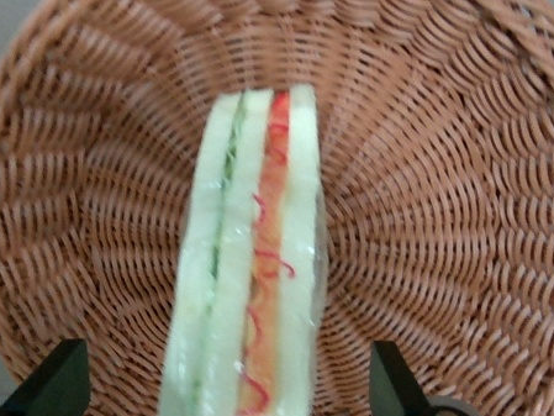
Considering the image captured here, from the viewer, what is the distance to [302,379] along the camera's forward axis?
0.524 ft

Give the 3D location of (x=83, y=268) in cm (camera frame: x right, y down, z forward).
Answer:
(-10.7, 3.3, 26.2)

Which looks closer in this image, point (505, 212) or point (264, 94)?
point (264, 94)

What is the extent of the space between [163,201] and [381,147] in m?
0.114

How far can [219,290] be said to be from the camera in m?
0.168

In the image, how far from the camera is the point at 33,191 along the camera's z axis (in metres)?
0.231

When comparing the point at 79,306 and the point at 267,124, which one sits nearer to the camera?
the point at 267,124

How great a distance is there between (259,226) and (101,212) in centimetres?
11.5

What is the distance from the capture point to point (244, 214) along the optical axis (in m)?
0.181

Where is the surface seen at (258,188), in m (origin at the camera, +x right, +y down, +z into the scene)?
(-0.007, -0.008, 0.186)

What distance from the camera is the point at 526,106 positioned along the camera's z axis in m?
0.202

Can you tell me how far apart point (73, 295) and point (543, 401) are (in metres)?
0.237

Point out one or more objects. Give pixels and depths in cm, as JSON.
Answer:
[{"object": "sandwich", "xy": [247, 299], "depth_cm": 16.7}, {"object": "basket", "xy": [463, 200], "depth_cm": 23.9}]

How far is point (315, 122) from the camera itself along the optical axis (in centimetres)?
20.3

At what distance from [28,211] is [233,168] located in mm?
114

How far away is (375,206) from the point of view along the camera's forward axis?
0.796 feet

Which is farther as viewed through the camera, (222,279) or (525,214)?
(525,214)

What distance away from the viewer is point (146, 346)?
0.892 ft
